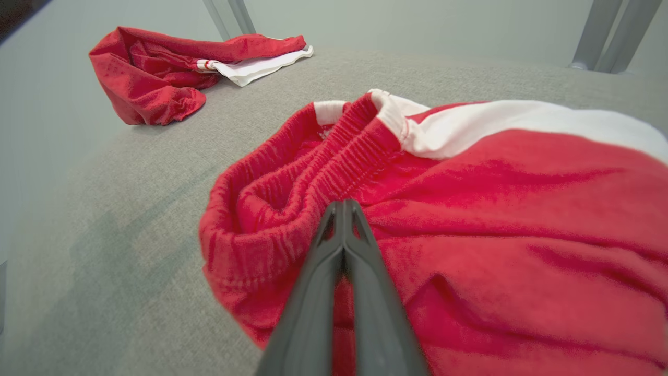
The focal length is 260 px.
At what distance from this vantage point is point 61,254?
0.213m

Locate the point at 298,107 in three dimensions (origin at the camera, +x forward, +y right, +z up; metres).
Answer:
(0.249, -0.034, 0.076)

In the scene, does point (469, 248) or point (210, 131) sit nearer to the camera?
point (469, 248)

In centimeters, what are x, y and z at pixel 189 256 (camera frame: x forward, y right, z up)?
(16.3, -9.3, -4.4)

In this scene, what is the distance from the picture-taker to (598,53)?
0.392 meters

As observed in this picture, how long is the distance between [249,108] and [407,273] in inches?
9.81

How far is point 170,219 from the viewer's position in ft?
0.627

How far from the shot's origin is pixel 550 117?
4.18 inches

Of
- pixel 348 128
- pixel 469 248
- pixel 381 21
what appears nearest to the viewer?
pixel 469 248

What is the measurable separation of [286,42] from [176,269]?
1.169 ft

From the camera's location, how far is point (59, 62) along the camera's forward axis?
2.059 feet

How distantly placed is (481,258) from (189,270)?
0.514ft

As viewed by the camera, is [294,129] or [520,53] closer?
[294,129]

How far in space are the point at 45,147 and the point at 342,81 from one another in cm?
88.0

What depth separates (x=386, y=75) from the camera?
0.261 m

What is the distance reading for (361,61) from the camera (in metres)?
0.303

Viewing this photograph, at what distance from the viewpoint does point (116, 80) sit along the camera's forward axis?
0.268 metres

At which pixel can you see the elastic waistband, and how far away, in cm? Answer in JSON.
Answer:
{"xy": [334, 157], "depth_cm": 11.6}
